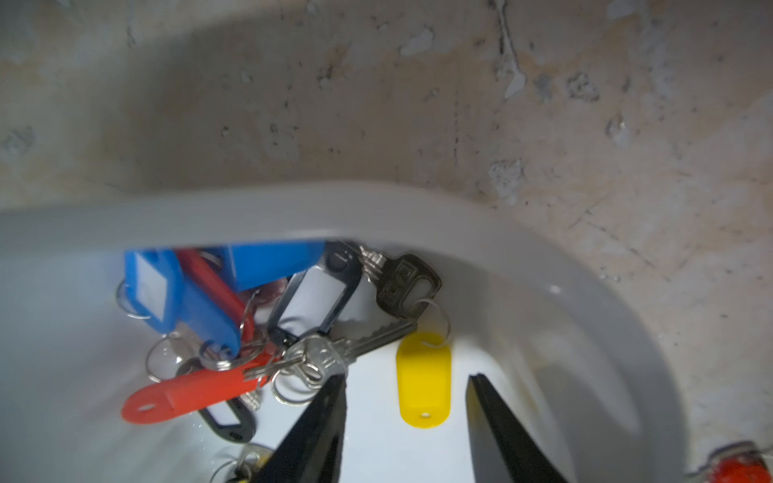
Compute the distance between the fingertips and the tangled keys. (in mm) Leave out the unit. -> 36
Where is the yellow tag left-right relative to the gripper fingers, and how far, in mm? -> right by 11
vertical offset, wrist-cam image, gripper line to the yellow tag
(in mm) -> down by 14
How much approach distance remains between the fingertips and the yellow tag, in mm? Leave out the unit. -> 9
